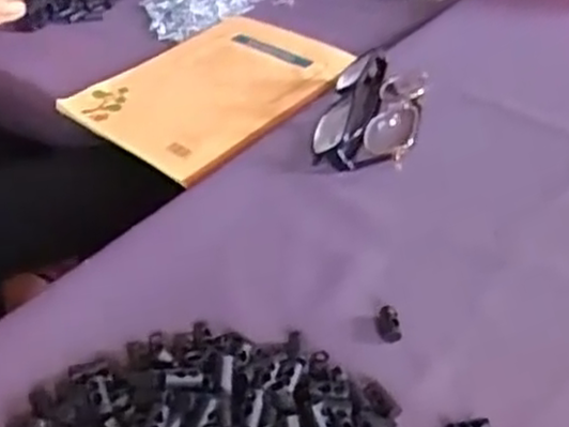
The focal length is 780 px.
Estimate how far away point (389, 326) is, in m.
0.393
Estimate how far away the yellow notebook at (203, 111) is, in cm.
61.1
